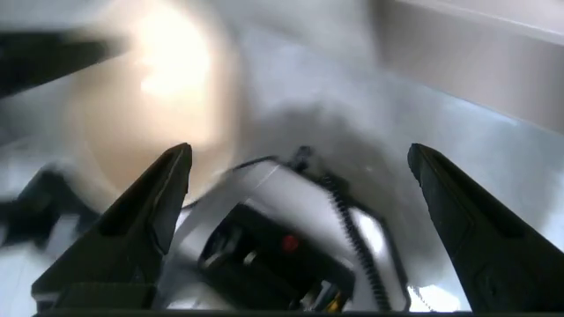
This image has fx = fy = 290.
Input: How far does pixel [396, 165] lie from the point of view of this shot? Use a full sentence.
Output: The distance between the camera and pixel [396, 165] comes out to 0.686 metres.
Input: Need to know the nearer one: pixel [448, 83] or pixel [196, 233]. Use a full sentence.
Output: Of the two, pixel [448, 83] and pixel [196, 233], the one nearest the camera is pixel [448, 83].
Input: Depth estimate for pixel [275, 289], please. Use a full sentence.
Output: Along the camera's viewing axis, pixel [275, 289] is 0.564 metres out.
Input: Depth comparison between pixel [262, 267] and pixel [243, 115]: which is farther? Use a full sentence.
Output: From the camera's viewpoint, the farther of pixel [262, 267] and pixel [243, 115] is pixel [243, 115].
